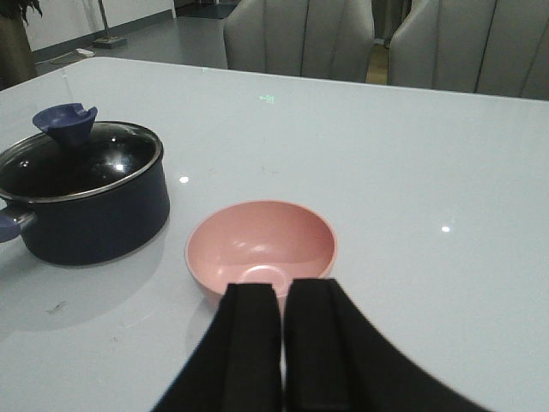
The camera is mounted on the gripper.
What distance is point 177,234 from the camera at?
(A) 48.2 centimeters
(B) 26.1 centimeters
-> (A)
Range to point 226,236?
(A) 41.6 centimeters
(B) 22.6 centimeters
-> (A)
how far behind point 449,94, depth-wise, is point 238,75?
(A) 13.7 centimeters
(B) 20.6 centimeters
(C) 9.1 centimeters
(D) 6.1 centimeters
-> (A)
